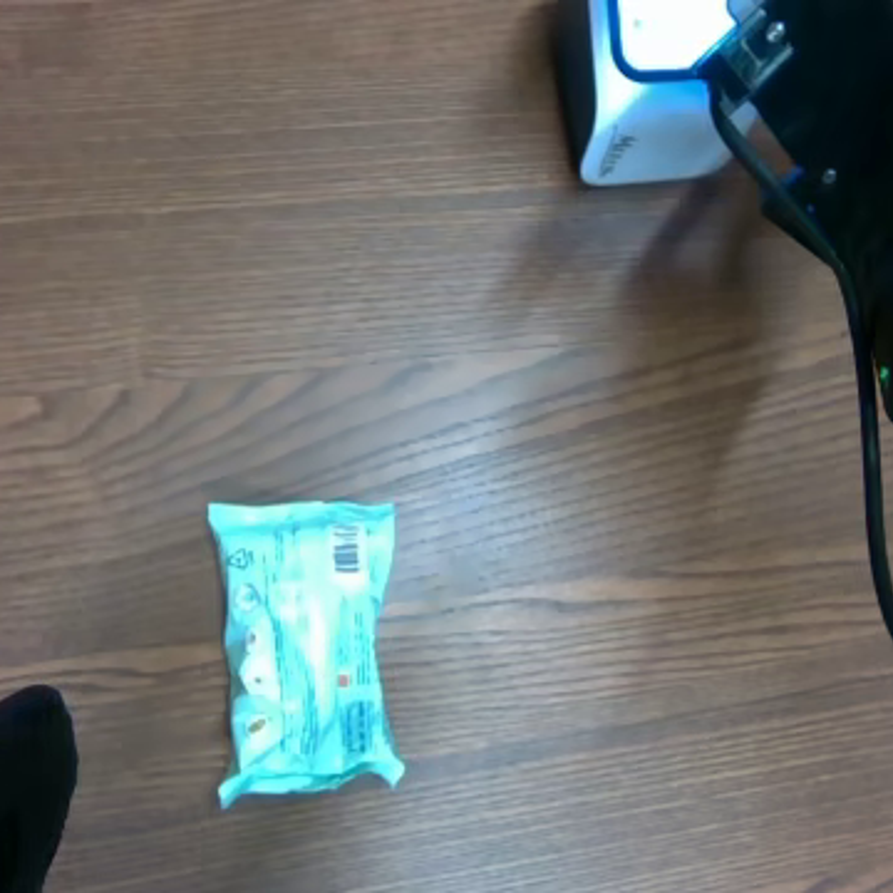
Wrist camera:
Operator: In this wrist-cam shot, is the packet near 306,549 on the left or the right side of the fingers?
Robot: Left.
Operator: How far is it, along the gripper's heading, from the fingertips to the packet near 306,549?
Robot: 242 mm.
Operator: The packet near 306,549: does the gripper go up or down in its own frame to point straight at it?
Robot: Down.
